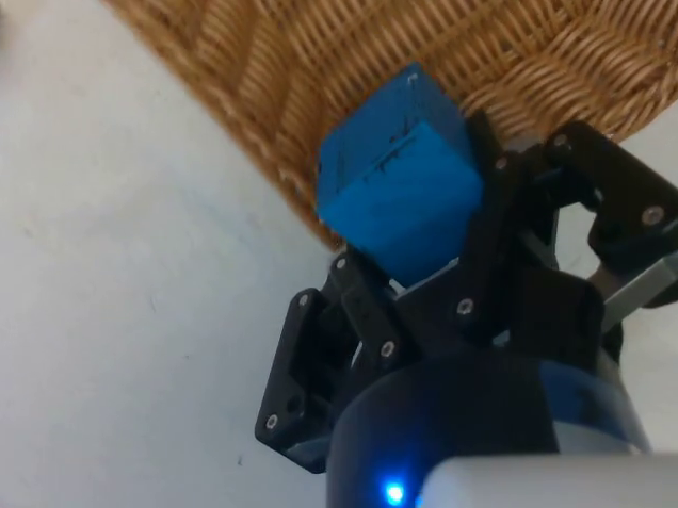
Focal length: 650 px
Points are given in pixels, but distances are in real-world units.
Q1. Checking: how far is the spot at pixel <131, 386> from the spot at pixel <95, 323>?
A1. 6.5 cm

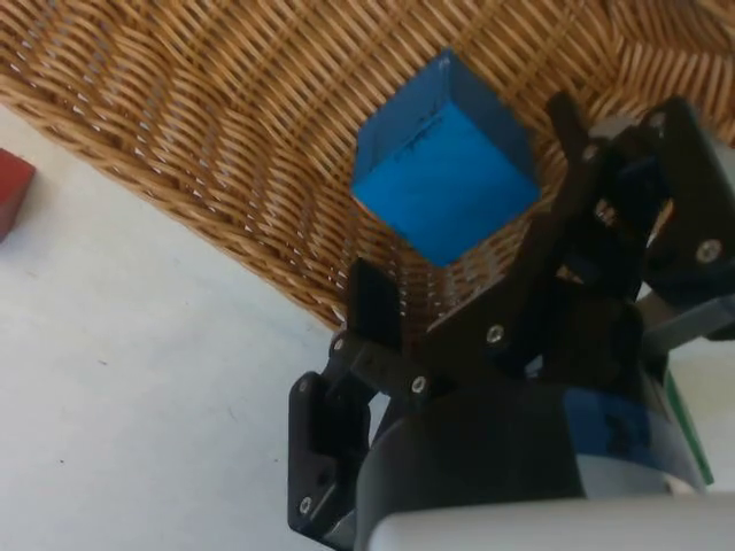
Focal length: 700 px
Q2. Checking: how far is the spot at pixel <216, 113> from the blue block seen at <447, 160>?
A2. 10.3 cm

